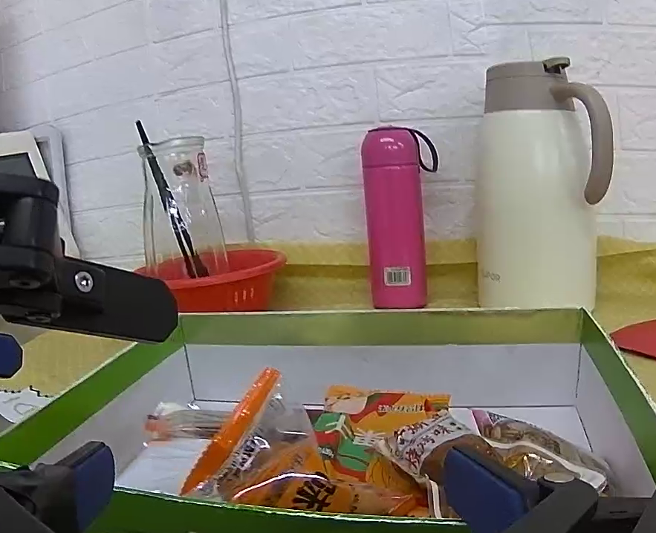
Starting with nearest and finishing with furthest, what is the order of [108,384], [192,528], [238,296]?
[192,528], [108,384], [238,296]

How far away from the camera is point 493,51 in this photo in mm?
594

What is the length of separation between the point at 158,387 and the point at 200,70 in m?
0.483

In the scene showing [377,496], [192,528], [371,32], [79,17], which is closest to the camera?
[192,528]

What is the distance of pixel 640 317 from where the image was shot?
0.491 meters

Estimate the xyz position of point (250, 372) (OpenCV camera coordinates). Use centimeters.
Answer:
(-5.3, 7.3, 37.7)

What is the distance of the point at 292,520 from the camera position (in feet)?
0.502

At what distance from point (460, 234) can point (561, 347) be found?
0.337 meters

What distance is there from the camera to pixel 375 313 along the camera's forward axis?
0.350m

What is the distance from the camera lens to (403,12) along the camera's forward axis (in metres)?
0.609

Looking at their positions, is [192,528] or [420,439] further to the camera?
[420,439]

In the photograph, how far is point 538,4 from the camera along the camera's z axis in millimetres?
566

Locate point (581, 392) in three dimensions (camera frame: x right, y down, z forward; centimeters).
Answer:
(15.9, 7.5, 31.3)

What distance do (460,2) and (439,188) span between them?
228 mm

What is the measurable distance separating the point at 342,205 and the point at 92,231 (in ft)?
1.252

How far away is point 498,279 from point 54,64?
69.6cm

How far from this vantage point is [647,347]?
1.351ft

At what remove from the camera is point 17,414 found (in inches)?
15.11

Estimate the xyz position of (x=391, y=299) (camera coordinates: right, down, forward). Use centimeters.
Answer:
(7.0, 3.5, 60.3)

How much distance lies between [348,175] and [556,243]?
0.880 feet

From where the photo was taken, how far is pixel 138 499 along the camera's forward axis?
16.6 cm

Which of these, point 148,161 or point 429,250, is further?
point 429,250

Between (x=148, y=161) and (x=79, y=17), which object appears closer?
(x=148, y=161)
